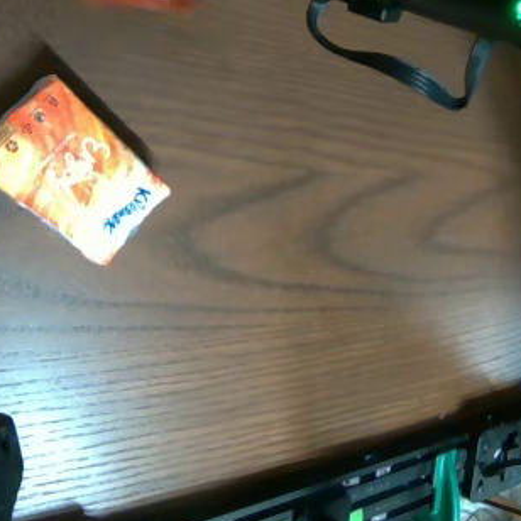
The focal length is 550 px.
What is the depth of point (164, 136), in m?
0.290
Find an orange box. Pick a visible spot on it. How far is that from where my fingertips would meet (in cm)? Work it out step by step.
Where the fingertips would meet: at (273, 446), depth ≈ 9.5 cm
Orange box: at (51, 156), depth ≈ 23.2 cm
Ahead = object depth - fingertip depth = 23.2 - 9.5 = 13.7 cm
Right of the fingertips ≈ -9.6 cm
Down from the fingertips ≈ -7.4 cm
Total distance = √(ahead² + right² + down²) = √(13.7² + (-9.6)² + (-7.4)²) = 18.3 cm
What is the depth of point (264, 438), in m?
0.367
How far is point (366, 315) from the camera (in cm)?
39.3
